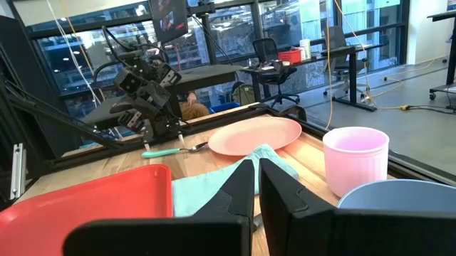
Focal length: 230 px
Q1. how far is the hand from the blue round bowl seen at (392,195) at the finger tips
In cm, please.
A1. 23.7

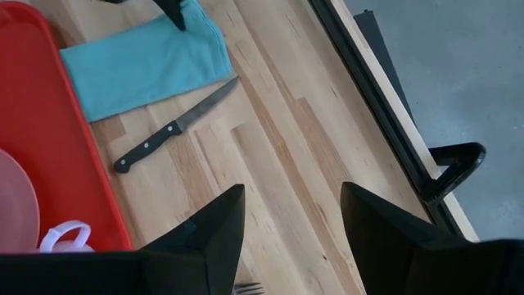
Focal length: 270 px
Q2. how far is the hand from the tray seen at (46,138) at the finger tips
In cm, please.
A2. 42.6

